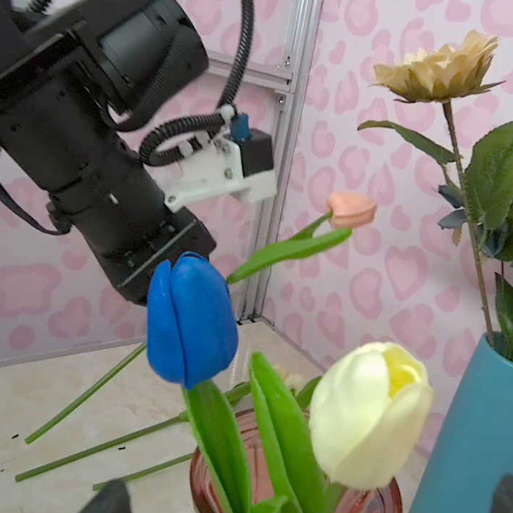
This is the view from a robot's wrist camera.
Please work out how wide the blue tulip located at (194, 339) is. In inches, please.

Approximately 1.2 inches

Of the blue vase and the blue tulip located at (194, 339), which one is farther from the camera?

The blue vase

